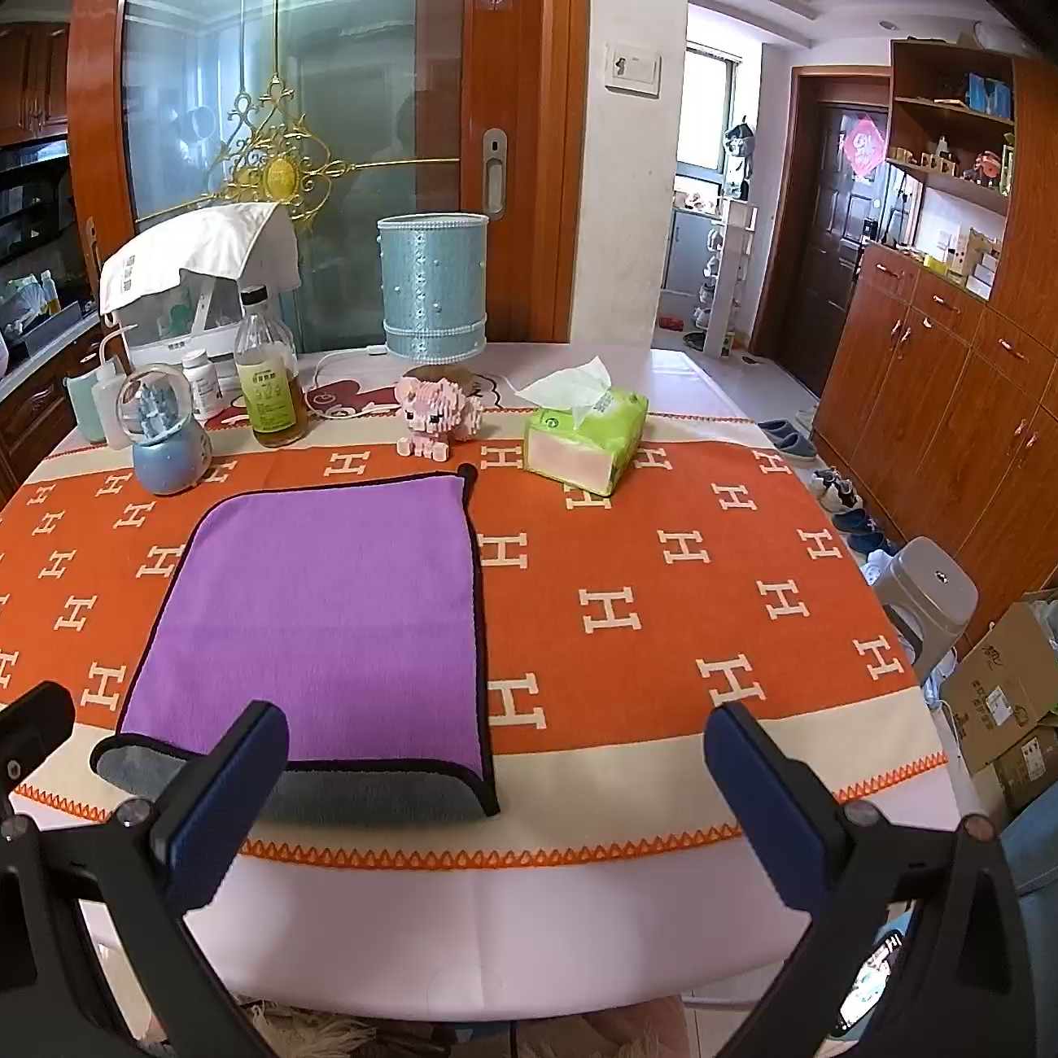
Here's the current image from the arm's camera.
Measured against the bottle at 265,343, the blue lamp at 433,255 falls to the right in the image.
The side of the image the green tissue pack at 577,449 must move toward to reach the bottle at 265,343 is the left.
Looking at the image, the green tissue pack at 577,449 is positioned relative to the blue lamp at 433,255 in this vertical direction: down.
